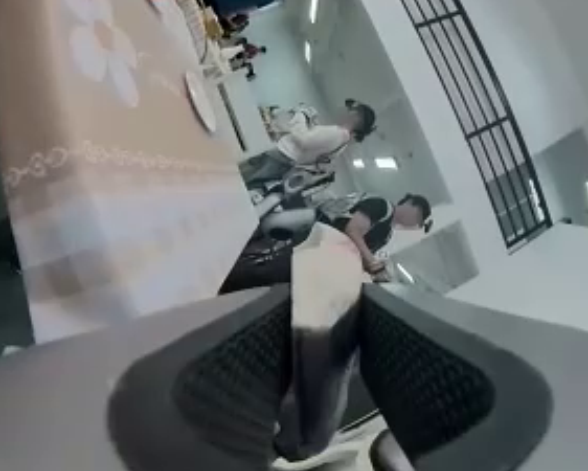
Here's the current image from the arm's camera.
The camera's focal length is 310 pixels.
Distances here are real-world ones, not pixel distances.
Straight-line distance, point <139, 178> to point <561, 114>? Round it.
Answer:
approx. 16ft
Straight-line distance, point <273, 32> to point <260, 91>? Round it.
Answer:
approx. 4ft
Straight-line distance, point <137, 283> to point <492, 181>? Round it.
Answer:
approx. 14ft
